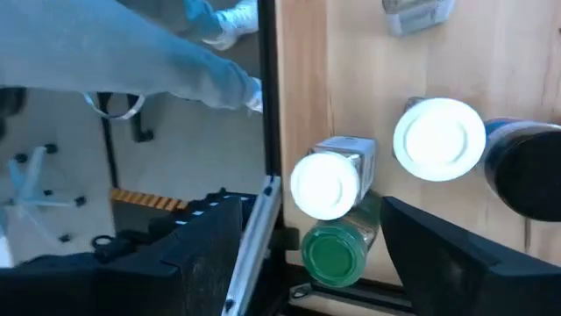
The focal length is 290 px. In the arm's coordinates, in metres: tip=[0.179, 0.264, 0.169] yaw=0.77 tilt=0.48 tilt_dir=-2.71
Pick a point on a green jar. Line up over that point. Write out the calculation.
Green jar: pixel (337, 241)
Going straight down, the gripper lands at: (366, 159)
Gap right in the picture ~ -0.010 m
Gap up in the picture ~ -0.053 m
Picture right, in the arm's axes = (cos(yaw), sin(yaw)) = (cos(0.77), sin(0.77)) = (0.718, 0.696)
Picture up, in the arm's axes = (-sin(yaw), cos(yaw)) = (-0.696, 0.718)
Move = gap right * picture right + gap up * picture up = -0.010 * (0.718, 0.696) + (-0.053) * (-0.696, 0.718) = (0.030, -0.045) m
Goal = tip + move = (0.179, 0.264) + (0.030, -0.045) = (0.209, 0.219) m
Distance to move = sqrt(0.030**2 + (-0.045)**2) = 0.054 m
Lined up before moving (within 0.02 m)? 0.054 >= 0.02, so no
